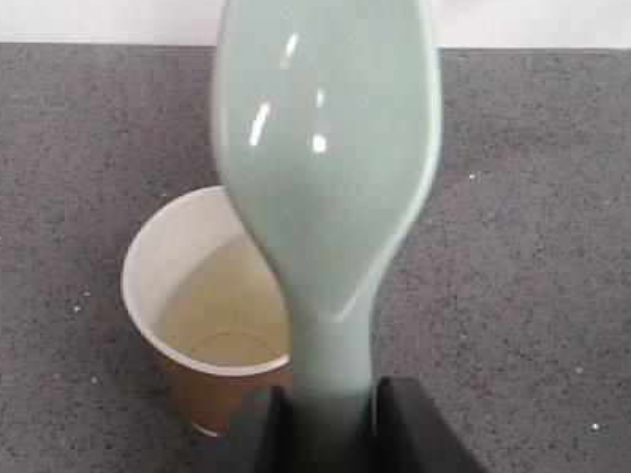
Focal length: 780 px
(1) Tell me the distance from the viewpoint to the spoon near [326, 100]. Answer in cm. Roughly is fine.
Solution: 13 cm
(2) how far apart the spoon near [326, 100] and the point at [13, 233]
Answer in cm. Roughly is fine.
Solution: 38 cm
(3) Given the point at [497, 363] and the point at [312, 351], return the one closer to the camera.
Solution: the point at [312, 351]
(4) How long would a straight line from the point at [351, 147] to the point at [247, 282] be? Answer in cm. Roughly is fine.
Solution: 26 cm
(5) Given the point at [435, 73] and the point at [13, 233], return the one closer to the camera.
Solution: the point at [435, 73]
(6) I'd like the distance from the camera to the point at [247, 282]. Answer in cm. Roughly is fine.
Solution: 38 cm
(7) distance from camera to the point at [351, 147]? Answer in cm. Roughly is fine.
Solution: 13 cm
(8) Find the distance between the point at [160, 30] and the camera. Answer in cm. Roughly is fine.
Solution: 54 cm
